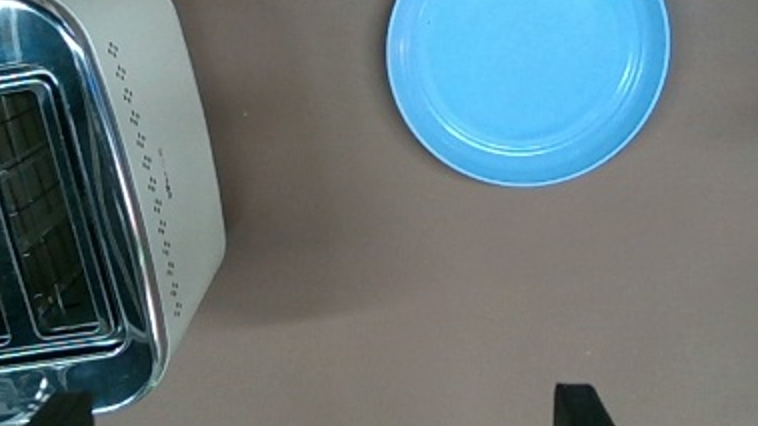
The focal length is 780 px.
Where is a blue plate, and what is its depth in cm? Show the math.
Pixel: (529, 21)
Edges: (389, 47), (669, 47)
Span in pixels = 669 − 389 = 280 px
Physical span ≈ 19.7 cm
Depth = focal length × physical span / span in pixels = 780 × 19.7 / 280 = 54.9 cm
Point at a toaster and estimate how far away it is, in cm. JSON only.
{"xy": [55, 75], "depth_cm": 39.3}
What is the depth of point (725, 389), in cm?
62.9
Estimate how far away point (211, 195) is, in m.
0.556
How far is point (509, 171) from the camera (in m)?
0.575
